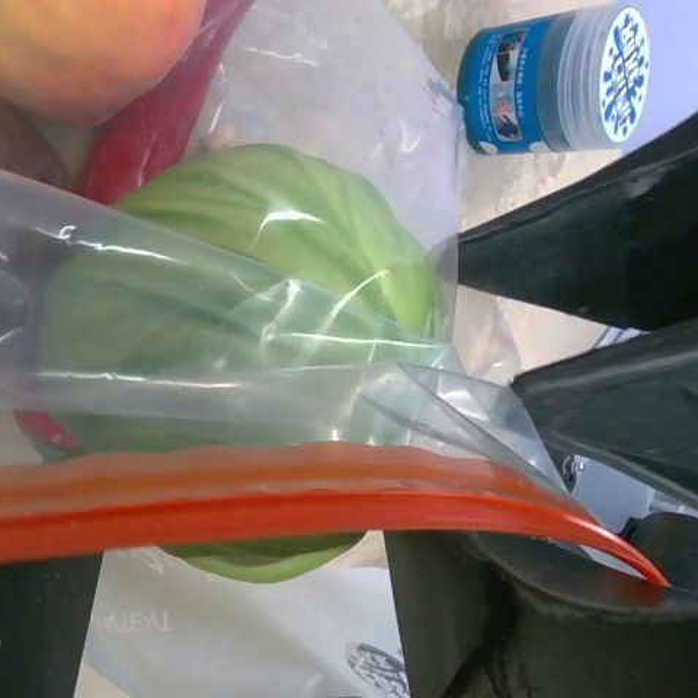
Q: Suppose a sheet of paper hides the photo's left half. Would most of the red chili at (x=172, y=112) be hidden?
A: Yes
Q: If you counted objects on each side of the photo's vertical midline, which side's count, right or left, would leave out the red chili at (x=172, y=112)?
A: Right
